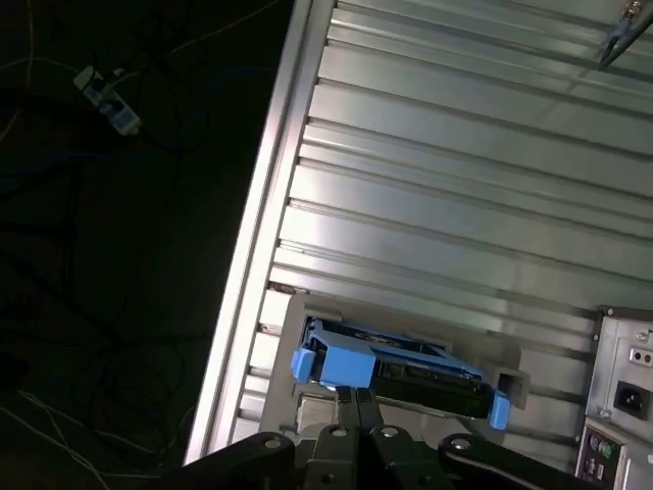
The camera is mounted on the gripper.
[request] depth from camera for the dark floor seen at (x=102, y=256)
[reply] Roughly 1.184m from the viewpoint.
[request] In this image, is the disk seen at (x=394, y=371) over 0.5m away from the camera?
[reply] no
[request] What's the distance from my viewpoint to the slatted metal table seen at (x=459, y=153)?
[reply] Maybe 0.383m.
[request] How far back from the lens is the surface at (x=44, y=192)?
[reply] Roughly 1.179m from the viewpoint.
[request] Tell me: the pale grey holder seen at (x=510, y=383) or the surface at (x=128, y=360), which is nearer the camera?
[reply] That would be the pale grey holder seen at (x=510, y=383).
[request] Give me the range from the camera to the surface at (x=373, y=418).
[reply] Maybe 0.129m.
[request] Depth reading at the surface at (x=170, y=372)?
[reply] Estimated at 1.181m.
